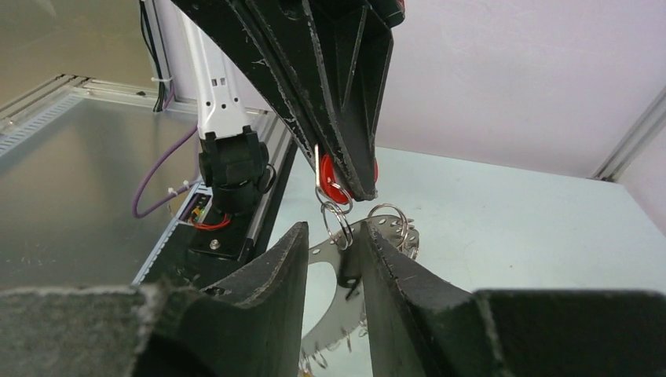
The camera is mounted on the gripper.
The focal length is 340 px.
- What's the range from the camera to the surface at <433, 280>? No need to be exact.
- 3 inches
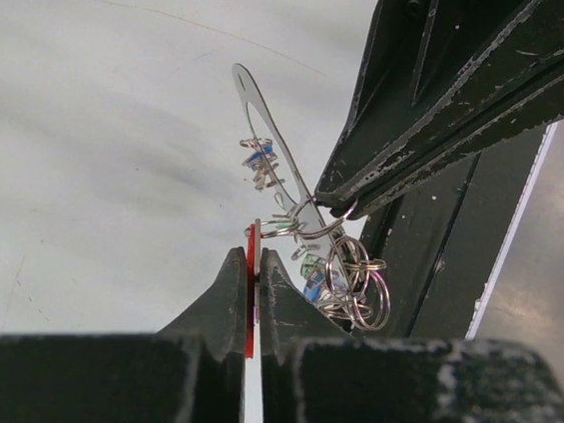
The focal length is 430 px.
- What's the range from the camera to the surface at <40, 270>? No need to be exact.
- 16 inches
